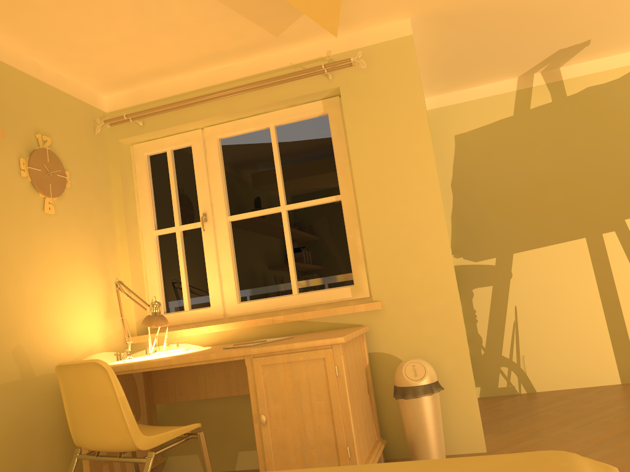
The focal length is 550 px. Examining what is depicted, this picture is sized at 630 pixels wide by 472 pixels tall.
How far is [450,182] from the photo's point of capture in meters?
4.34

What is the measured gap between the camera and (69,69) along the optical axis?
10.3 feet

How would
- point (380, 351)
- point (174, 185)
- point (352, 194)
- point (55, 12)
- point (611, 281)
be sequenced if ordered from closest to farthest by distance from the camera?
point (55, 12)
point (380, 351)
point (352, 194)
point (174, 185)
point (611, 281)

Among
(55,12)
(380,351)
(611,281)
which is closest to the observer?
(55,12)

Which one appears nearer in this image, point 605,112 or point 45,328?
point 45,328

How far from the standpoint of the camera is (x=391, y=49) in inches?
123

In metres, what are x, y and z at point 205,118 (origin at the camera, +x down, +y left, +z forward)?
(-0.73, 0.68, 3.38)

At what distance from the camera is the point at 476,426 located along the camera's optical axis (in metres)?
2.83

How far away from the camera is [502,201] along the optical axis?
13.9ft

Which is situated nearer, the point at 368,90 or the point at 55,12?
the point at 55,12

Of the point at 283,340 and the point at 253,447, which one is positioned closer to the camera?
the point at 283,340

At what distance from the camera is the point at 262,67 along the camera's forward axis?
10.9ft

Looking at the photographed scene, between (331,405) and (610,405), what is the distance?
2.07 meters

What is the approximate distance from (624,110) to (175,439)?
12.8ft

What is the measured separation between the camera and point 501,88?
14.1ft

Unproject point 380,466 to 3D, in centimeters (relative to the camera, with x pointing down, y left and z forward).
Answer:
(61, -17, 144)

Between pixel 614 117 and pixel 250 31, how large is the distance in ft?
9.26

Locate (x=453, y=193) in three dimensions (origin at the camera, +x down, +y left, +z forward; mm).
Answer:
(-334, -1101, 4330)

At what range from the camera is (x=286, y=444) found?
2378mm

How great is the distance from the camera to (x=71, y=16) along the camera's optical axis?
8.61ft

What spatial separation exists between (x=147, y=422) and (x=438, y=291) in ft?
5.94

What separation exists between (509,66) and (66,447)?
377 cm

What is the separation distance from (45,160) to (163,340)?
1177 millimetres
